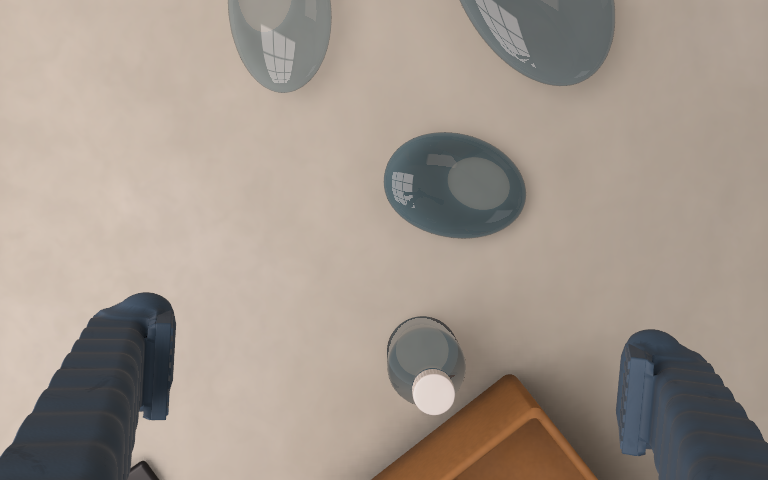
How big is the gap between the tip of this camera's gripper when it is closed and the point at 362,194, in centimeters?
37.6

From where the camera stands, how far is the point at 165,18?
65.2 cm

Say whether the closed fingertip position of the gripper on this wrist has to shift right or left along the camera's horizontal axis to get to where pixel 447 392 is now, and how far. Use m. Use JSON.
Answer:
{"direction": "right", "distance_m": 0.042}

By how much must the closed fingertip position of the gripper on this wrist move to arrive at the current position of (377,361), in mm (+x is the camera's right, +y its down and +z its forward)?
(-12, 66, 369)

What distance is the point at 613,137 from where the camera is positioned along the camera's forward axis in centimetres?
65.7

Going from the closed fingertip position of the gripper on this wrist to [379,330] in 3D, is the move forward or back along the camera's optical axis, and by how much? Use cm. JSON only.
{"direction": "forward", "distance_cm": 36.7}

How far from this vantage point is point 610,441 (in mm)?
670

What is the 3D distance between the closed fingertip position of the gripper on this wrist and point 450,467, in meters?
0.295

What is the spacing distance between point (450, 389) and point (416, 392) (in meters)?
0.026

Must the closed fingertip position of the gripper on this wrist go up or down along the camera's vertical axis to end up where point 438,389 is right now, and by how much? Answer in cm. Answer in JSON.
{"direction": "down", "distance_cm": 5.8}

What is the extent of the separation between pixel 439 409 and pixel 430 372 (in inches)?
1.11

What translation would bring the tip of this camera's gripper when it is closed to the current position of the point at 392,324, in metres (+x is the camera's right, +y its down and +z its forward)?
(0.003, 0.029, 0.367)

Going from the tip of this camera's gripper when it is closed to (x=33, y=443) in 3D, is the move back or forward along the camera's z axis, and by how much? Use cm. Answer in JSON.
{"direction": "back", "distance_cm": 16.0}

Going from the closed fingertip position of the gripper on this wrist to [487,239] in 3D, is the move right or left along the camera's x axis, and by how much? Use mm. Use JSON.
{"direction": "right", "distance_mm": 96}

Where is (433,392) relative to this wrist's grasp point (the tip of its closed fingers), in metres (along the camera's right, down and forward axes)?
(0.032, 0.060, 0.208)

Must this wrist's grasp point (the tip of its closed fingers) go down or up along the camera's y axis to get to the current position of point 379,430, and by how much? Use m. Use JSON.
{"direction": "down", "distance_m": 0.135}

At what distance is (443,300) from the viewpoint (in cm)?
66.4

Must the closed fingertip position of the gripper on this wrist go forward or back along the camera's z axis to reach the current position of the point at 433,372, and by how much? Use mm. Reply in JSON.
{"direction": "forward", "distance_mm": 212}

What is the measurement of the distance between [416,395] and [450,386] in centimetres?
2.6

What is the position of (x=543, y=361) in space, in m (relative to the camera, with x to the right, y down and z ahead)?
(0.158, 0.120, 0.667)
